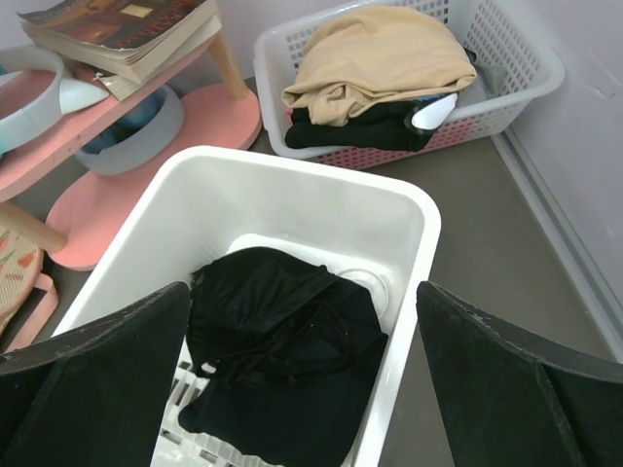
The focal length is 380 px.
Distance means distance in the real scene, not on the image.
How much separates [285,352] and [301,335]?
0.078 ft

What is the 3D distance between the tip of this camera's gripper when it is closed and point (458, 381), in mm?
65

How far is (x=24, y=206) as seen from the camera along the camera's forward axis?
64.9cm

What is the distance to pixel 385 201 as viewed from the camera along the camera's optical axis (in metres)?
0.33

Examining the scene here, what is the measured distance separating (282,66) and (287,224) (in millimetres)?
288

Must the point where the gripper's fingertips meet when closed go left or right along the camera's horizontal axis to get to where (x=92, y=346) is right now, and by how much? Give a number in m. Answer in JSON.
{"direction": "left", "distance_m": 0.044}

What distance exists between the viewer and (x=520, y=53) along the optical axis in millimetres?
471

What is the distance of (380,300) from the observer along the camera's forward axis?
42.2 centimetres

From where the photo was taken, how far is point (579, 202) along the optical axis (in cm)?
44.9

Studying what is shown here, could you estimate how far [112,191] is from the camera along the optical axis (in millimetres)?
586

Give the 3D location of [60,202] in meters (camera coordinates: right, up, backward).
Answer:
(-0.397, 0.054, -0.598)

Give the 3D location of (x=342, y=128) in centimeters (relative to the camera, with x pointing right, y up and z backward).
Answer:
(3.5, 12.3, -43.4)

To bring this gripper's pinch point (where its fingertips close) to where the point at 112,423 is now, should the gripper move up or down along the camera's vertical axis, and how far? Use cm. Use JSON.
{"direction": "down", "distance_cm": 2.4}

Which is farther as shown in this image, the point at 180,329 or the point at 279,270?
the point at 279,270

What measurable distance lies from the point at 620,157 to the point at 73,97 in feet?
1.86

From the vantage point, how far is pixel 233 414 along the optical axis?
1.140ft

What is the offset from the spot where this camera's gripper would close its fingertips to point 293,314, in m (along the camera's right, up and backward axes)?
(-0.014, -0.058, -0.235)

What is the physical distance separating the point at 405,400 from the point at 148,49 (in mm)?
437

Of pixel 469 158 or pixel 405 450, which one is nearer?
pixel 405 450

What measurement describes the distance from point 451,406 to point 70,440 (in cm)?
9.8

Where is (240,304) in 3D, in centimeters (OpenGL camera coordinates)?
(-7.0, -6.7, -38.1)

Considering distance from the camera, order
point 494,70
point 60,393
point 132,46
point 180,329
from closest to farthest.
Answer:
point 60,393 < point 180,329 < point 132,46 < point 494,70

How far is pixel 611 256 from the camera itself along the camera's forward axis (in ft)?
1.37

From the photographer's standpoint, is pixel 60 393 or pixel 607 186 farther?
pixel 607 186

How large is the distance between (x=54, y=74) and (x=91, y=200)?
0.20m

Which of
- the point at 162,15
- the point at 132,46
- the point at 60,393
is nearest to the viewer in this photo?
the point at 60,393

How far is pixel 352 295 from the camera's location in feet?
1.34
